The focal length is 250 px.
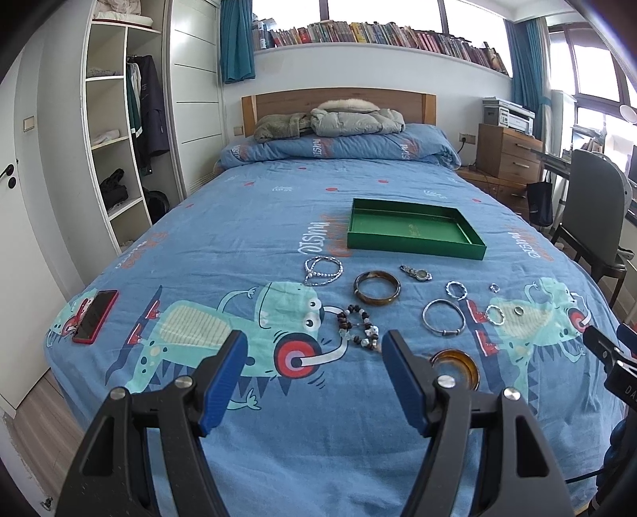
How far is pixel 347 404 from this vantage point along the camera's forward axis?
0.241 m

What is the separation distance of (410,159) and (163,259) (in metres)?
1.438

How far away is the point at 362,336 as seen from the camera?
1.039 ft

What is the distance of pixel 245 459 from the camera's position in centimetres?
19.3

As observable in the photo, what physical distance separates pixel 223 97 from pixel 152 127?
0.912m

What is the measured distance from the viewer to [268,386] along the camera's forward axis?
0.264 m

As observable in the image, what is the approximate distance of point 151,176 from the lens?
1336mm

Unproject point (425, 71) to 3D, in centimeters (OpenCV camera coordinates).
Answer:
(89.8, -160.0, 134.9)

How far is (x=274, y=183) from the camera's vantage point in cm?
94.1

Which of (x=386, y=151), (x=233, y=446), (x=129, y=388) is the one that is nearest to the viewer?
(x=233, y=446)

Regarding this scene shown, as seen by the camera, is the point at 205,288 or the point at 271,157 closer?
the point at 205,288

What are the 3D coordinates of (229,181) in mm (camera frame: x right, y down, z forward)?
(-414, -417, 1077)

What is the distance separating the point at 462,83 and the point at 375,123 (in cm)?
111.3

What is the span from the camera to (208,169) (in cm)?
165.9

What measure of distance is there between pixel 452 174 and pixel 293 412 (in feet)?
4.658

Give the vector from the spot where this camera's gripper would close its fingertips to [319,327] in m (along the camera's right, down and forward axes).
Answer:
(0.005, 0.048, 0.203)

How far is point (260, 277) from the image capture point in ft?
1.402

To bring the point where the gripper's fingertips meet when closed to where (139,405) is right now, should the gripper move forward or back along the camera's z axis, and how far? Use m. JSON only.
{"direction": "back", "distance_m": 0.069}

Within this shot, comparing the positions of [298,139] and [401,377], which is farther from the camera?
[298,139]

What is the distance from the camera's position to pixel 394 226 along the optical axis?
0.558 metres

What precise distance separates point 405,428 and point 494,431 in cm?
19.9

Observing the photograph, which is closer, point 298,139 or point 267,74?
point 298,139

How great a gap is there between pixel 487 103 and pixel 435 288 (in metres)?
2.107

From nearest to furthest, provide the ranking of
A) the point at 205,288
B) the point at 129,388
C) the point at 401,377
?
1. the point at 401,377
2. the point at 129,388
3. the point at 205,288

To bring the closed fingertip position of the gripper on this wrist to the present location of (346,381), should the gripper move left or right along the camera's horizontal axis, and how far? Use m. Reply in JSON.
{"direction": "right", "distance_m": 0.037}

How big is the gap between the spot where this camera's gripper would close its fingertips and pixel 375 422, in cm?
17.3

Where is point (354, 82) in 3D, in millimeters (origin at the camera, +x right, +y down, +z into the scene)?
(306, -1467, 1502)
